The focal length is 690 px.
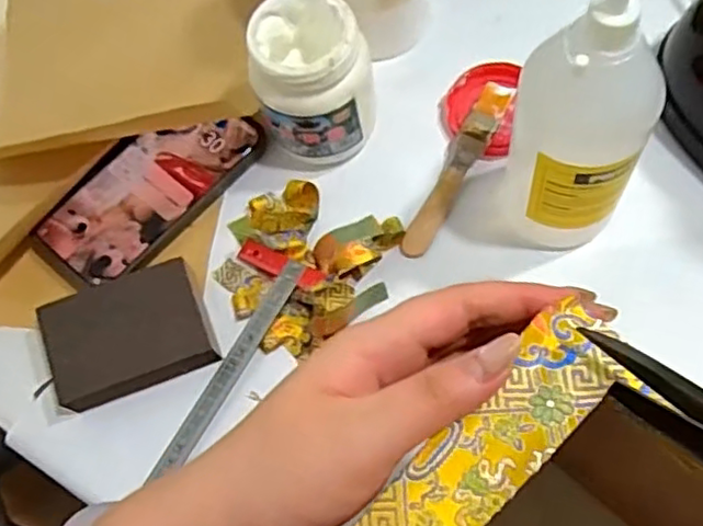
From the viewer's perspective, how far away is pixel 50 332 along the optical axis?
453 millimetres

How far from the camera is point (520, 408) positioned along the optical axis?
0.240 m

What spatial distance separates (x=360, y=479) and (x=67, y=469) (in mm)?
289

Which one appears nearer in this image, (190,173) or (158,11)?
(190,173)

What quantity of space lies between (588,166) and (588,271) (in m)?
0.105

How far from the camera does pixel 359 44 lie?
44.0cm

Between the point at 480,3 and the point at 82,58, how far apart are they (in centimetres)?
30.0

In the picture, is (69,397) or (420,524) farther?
(69,397)

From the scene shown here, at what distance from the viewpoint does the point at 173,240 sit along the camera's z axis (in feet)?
1.588

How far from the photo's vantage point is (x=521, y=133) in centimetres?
39.7

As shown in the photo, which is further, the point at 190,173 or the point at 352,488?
the point at 190,173

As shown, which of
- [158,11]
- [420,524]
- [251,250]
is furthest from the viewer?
[158,11]

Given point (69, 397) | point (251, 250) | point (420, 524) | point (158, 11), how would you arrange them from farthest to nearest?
1. point (158, 11)
2. point (251, 250)
3. point (69, 397)
4. point (420, 524)

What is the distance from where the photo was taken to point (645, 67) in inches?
13.46

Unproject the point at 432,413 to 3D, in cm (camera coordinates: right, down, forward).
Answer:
(2.8, 5.2, 22.9)

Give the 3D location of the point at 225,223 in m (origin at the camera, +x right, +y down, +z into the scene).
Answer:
(-0.085, -0.025, 0.494)

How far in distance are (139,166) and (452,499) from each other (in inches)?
14.30

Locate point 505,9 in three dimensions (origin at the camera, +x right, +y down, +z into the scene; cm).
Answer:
(12.2, -19.4, 55.1)

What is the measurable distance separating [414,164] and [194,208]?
0.155 metres

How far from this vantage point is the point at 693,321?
0.424 meters

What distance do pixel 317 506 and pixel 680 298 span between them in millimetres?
307

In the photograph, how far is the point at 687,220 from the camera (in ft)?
1.447

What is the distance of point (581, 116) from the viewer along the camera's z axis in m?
0.346
